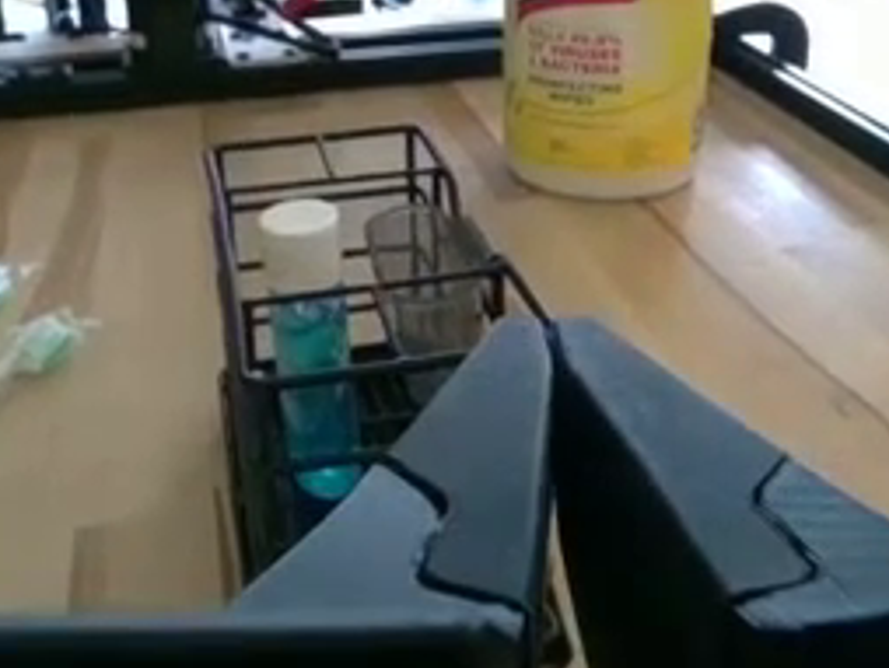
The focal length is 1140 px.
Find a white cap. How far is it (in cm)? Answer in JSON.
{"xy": [299, 225], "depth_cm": 32.8}
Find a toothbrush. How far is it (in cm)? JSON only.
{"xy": [50, 337], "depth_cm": 45.4}
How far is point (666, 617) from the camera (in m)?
0.073
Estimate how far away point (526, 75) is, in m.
0.573
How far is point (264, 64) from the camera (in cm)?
73.2
